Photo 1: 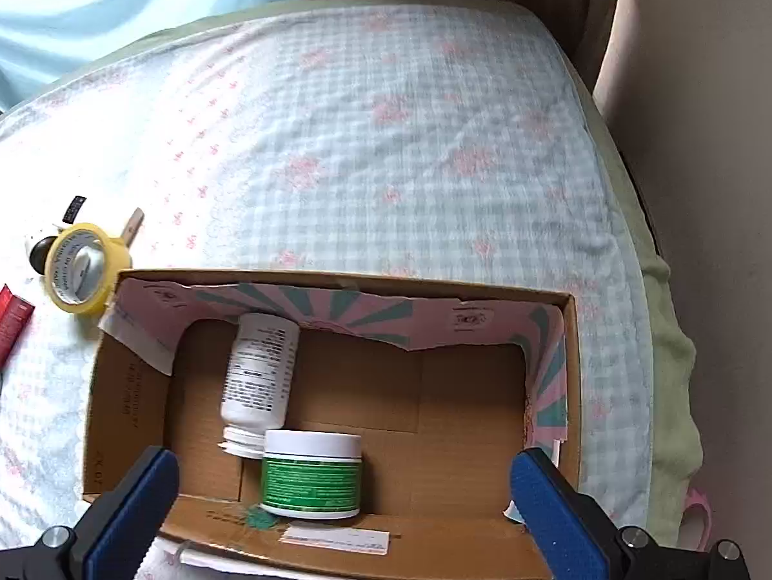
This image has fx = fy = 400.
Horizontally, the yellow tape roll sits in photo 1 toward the left.
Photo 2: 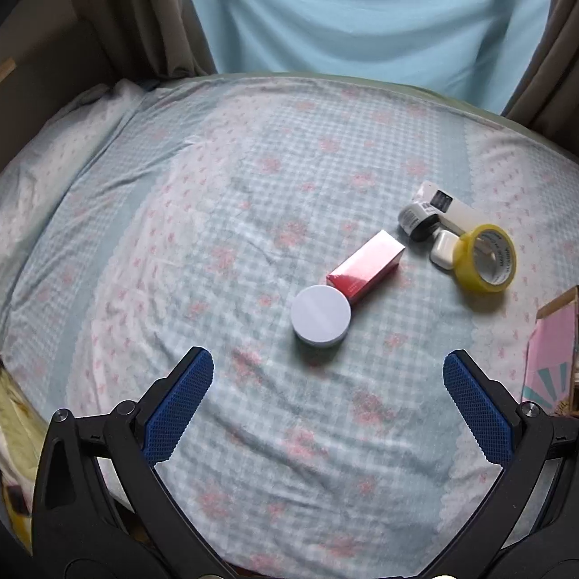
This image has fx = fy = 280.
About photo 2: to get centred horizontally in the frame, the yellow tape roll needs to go left.
